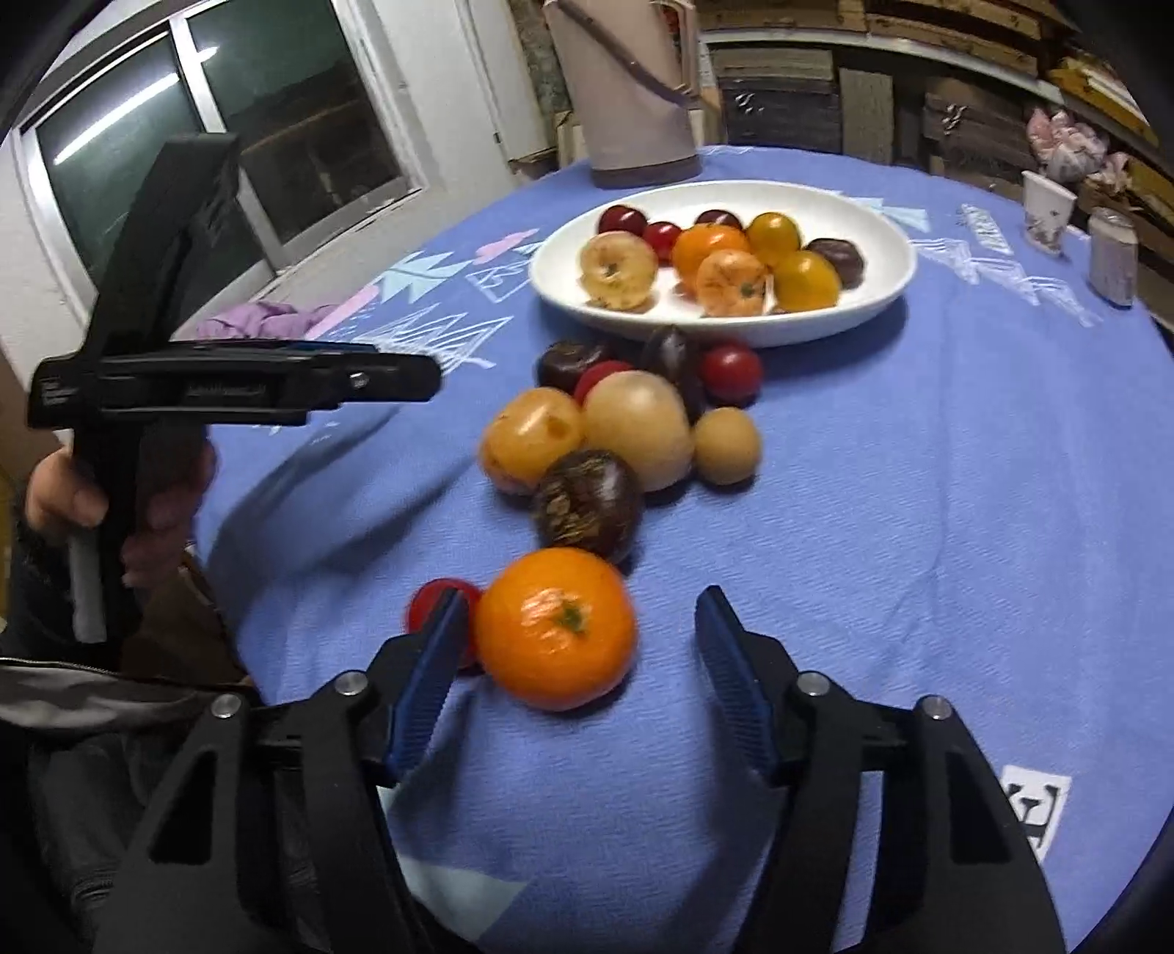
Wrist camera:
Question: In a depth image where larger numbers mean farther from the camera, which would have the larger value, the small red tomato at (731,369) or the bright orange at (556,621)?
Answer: the small red tomato

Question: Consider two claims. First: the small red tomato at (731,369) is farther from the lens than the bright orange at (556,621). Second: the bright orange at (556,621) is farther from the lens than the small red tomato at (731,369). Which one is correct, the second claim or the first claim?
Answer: the first claim

